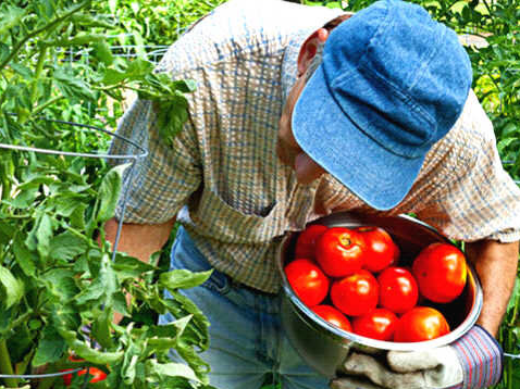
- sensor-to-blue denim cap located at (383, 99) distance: 1.82 metres.
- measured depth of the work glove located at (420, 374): 1.96 metres.
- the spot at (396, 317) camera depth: 2.08 metres.
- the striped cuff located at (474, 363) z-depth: 2.02 metres.
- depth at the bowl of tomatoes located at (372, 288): 2.08 metres.
